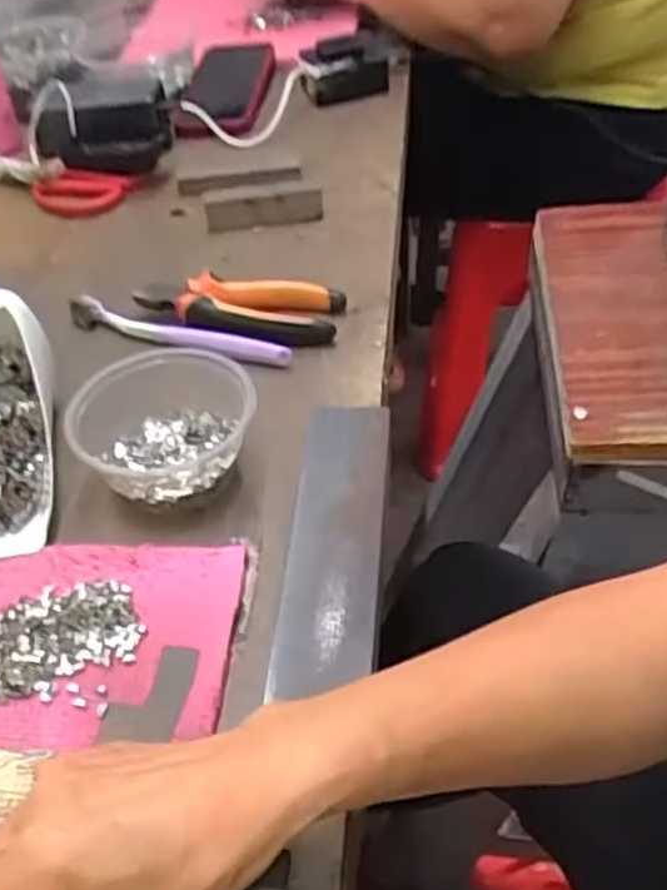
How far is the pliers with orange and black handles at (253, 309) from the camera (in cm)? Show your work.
Edges: (134, 292), (337, 329)
True size across the line of sight ≈ 14.6 cm
Apparent size = √((337 - 134)² + (329 - 292)²) = 206 px
Focal length ≈ 830 px
Distance = focal length · true size / apparent size = 830 · 14.6 / 206 = 58.8 cm
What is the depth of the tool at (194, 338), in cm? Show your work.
Edges: (69, 308), (292, 358)
True size across the line of sight ≈ 16.2 cm
Apparent size = √((292 - 69)² + (358 - 308)²) = 229 px
Distance = focal length · true size / apparent size = 830 · 16.2 / 229 = 58.7 cm
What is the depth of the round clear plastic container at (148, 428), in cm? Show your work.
Edges: (62, 418), (252, 418)
True size across the line of sight ≈ 11.2 cm
Apparent size = 252 - 62 = 190 px
Distance = focal length · true size / apparent size = 830 · 11.2 / 190 = 48.9 cm
